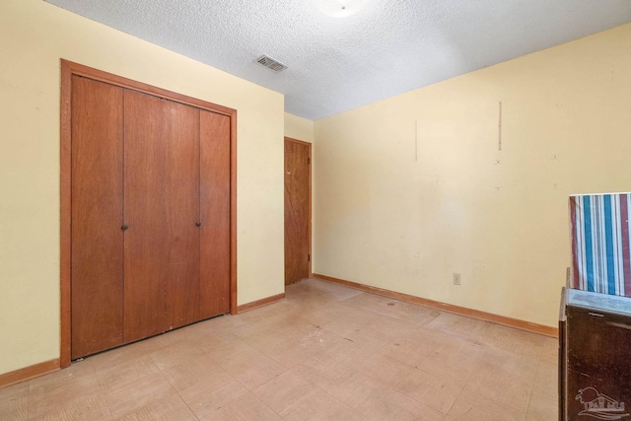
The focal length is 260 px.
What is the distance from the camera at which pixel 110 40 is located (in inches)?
79.0

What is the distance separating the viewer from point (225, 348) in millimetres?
2084

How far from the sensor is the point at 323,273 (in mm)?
4152

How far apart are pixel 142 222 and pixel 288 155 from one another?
2.23 m

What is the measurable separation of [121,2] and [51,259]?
5.99ft

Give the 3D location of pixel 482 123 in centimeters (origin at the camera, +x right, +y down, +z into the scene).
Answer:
(168, -87, 259)

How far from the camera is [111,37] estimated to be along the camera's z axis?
201cm

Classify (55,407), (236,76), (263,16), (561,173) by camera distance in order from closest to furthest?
(55,407) < (263,16) < (561,173) < (236,76)

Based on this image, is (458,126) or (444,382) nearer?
(444,382)

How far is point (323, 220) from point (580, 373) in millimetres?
3346

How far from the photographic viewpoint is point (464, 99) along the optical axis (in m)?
2.70

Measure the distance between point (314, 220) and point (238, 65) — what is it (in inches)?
97.9

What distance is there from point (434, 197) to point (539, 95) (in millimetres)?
1264

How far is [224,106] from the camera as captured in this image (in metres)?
2.66

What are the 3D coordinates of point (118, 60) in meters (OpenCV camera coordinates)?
(-1.56, -1.19, 2.04)

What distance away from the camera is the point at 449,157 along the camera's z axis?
2818 millimetres

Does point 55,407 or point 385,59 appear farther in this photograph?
point 385,59

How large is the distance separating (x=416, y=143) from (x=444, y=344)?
213 cm

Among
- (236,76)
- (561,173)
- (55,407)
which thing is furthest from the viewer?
(236,76)

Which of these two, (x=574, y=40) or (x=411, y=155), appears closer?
(x=574, y=40)

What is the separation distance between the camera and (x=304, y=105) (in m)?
3.57

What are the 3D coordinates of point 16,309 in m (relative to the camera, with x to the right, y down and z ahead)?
(-1.93, 0.64, 1.66)

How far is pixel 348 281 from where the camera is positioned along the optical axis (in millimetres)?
3785
